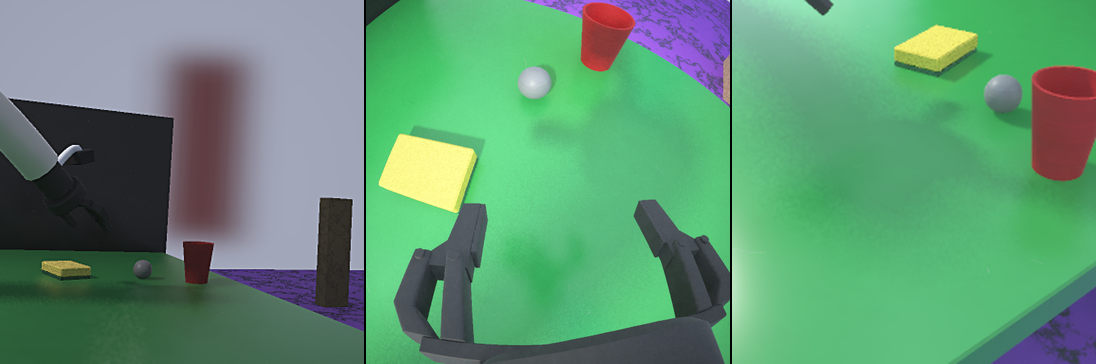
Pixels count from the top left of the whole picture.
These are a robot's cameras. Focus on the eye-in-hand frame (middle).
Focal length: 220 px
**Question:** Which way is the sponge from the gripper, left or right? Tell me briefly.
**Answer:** Looks like left.

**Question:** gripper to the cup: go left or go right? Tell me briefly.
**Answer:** Confirmed: right.

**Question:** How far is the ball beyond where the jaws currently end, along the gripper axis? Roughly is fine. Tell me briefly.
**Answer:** The ball is 165 millimeters ahead.

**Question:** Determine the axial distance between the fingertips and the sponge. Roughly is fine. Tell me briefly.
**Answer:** Roughly 99 millimeters.

